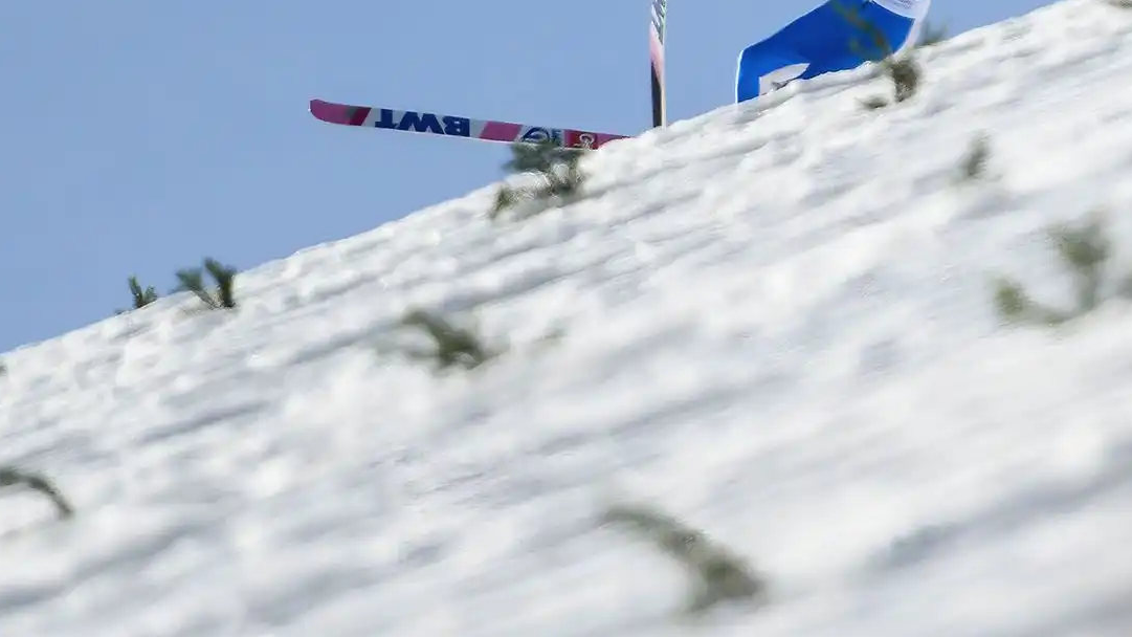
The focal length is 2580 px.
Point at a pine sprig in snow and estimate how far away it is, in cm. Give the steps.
Location: (692, 556)
Endpoints: (612, 506), (754, 599)
Apparent span = √((754 - 612)² + (599 - 506)²) = 170 px
Physical span ≈ 32.0 cm
Depth = focal length · physical span / apparent span = 2580 · 32.0 / 170 = 485.6 cm
